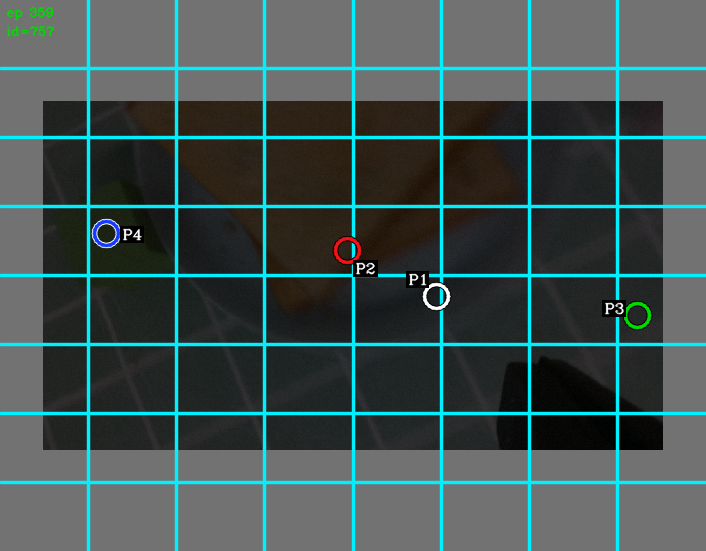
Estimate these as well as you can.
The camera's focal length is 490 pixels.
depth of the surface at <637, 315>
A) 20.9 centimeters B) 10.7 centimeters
A

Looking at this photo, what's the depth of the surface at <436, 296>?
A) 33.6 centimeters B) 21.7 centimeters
B

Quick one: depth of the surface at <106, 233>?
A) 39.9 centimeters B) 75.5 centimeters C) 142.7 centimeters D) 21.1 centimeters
D

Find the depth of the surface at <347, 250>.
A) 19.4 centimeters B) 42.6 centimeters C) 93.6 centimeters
A

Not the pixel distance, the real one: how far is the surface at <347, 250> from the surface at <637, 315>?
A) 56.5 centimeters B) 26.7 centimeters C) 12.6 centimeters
C

